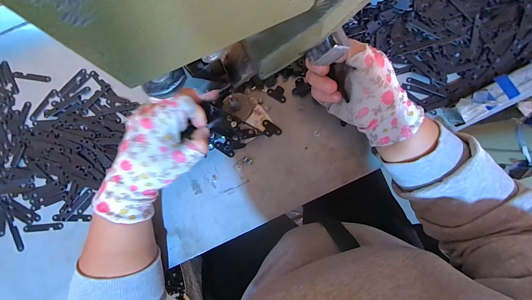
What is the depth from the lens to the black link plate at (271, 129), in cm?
34.4
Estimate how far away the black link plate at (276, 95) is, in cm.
35.1
